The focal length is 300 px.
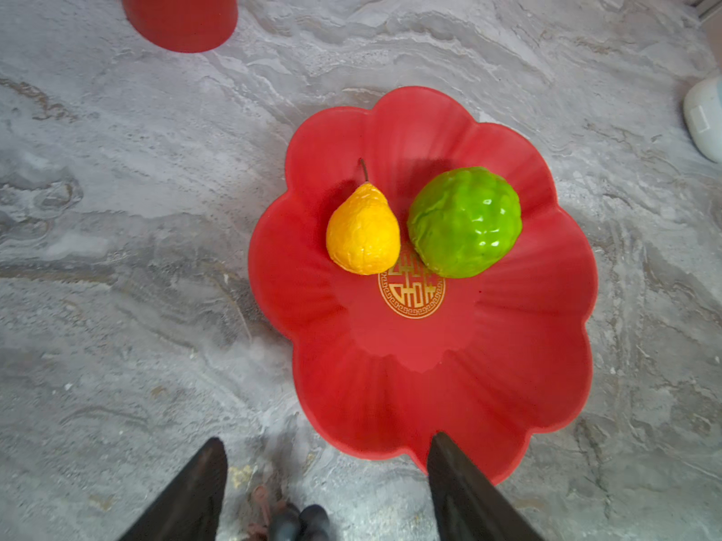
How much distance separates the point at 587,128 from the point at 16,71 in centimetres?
53.0

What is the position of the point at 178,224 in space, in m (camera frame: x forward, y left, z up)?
(0.207, 0.134, 0.031)

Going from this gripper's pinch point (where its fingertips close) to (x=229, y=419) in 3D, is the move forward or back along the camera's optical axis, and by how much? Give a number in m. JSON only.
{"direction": "forward", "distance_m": 0.099}

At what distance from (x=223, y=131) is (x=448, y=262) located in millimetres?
199

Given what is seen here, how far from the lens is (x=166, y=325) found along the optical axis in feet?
0.624

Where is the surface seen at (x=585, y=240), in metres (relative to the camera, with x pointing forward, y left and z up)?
(0.259, -0.172, 0.021)

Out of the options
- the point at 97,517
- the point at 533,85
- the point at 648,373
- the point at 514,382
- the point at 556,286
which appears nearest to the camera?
the point at 97,517

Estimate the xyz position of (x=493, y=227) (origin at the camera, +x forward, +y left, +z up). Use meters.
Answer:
(0.212, -0.085, 0.026)

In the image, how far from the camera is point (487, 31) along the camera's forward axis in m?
0.363

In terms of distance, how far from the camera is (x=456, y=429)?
21.0 centimetres

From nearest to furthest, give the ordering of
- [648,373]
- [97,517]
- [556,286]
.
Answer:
1. [97,517]
2. [556,286]
3. [648,373]

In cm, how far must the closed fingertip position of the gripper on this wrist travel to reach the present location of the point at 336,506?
14.5

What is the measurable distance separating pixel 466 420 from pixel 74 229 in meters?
0.293

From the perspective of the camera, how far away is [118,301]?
18.4cm

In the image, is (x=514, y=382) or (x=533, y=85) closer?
(x=514, y=382)

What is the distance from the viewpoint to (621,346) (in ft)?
1.042

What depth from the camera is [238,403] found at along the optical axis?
0.195 m

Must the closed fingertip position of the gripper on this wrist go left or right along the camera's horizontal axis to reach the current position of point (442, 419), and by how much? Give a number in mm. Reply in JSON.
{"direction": "right", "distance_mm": 66}

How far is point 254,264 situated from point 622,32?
0.559 meters

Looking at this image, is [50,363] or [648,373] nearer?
[50,363]

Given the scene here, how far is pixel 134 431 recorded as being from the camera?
171 millimetres

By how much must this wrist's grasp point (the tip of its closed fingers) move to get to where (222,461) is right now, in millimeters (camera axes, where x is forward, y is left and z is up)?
(-8, 29, 0)

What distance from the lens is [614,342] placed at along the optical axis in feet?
1.037

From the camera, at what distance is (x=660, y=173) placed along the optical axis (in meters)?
0.399

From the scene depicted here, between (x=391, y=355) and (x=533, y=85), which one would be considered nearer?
(x=391, y=355)

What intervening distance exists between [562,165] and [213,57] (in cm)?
35.5

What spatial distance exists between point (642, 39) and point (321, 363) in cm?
58.1
